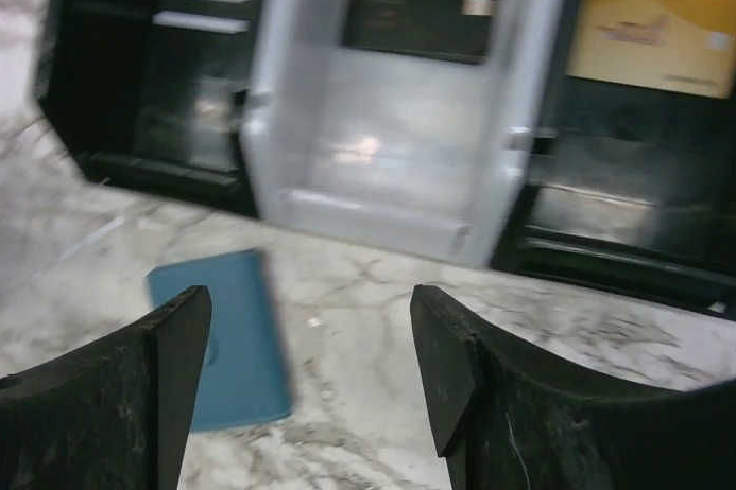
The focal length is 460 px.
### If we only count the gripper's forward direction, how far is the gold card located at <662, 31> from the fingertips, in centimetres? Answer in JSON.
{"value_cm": 15}

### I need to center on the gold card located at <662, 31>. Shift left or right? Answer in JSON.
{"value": "right"}

